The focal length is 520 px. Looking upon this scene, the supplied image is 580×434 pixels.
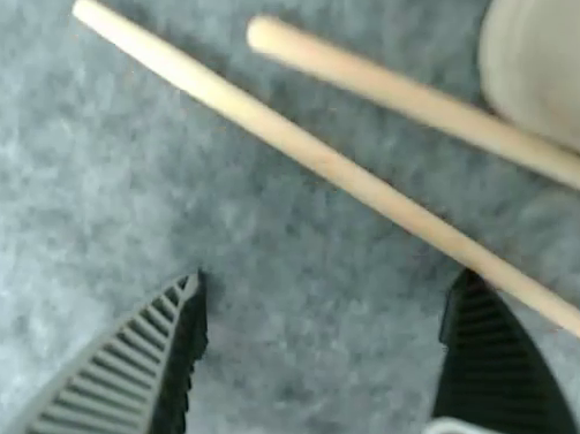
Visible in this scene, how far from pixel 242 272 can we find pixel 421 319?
4.8 cm

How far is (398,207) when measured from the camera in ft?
0.399

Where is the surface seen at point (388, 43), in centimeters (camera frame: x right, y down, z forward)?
(2.1, -3.7, 11.3)

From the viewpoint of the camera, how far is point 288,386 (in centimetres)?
14.3

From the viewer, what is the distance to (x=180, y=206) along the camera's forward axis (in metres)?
0.122

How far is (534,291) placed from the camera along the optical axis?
0.132 meters

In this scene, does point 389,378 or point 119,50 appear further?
point 389,378

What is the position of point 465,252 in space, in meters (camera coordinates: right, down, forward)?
(0.042, 0.009, 0.127)

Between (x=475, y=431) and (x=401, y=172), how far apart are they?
6.2cm

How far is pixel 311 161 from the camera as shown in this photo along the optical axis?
11.7 cm

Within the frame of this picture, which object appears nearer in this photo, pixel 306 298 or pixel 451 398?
pixel 451 398

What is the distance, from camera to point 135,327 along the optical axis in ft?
0.345

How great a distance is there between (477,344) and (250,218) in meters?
0.056

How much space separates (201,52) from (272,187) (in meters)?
0.034

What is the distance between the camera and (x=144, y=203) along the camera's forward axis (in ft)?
0.398

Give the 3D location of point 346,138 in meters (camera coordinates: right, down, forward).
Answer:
(0.013, -0.018, 0.120)

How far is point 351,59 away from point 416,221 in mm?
40

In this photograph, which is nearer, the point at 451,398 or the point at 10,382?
the point at 451,398

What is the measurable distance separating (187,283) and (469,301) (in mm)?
64

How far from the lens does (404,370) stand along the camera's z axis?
0.142m

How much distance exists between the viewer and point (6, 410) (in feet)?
0.462
